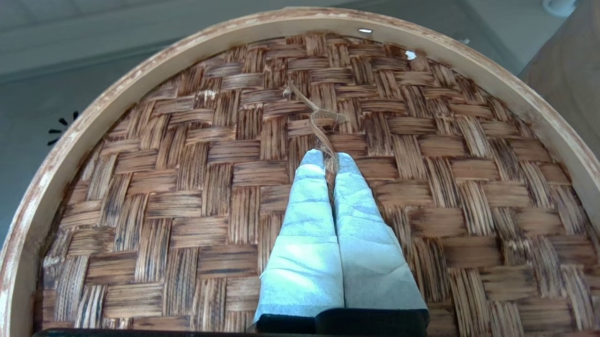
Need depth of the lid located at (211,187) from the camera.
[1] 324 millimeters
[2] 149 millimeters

[2] 149 millimeters

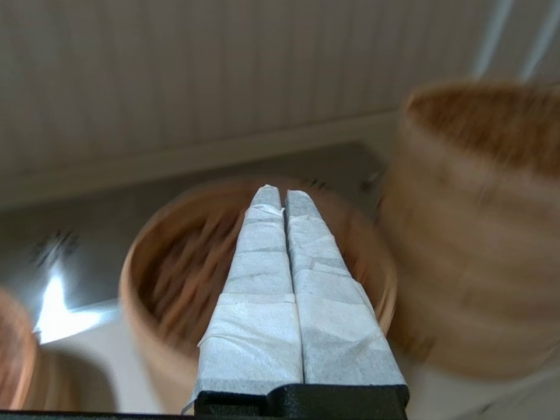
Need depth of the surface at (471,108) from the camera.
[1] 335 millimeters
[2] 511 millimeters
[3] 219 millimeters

[2] 511 millimeters

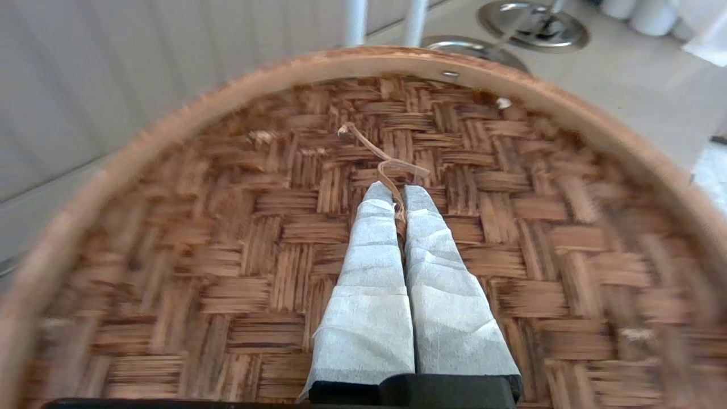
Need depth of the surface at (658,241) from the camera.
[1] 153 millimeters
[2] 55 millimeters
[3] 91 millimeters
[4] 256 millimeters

[1] 153 millimeters

